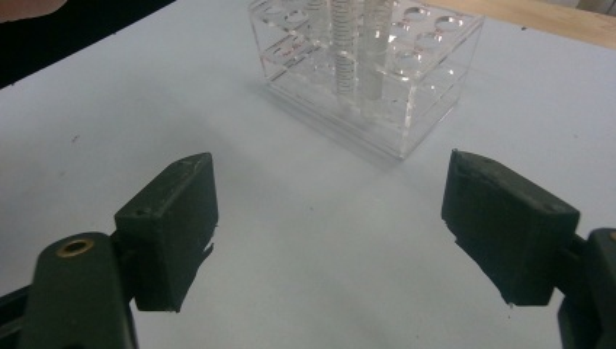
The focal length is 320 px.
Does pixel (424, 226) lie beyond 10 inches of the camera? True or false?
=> false
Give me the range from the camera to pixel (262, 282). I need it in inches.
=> The image puts pixel (262, 282) at a depth of 7.5 inches.
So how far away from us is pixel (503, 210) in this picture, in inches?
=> The camera sees pixel (503, 210) at a depth of 3.1 inches.
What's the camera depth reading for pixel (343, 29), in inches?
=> The range from the camera to pixel (343, 29) is 7.9 inches.
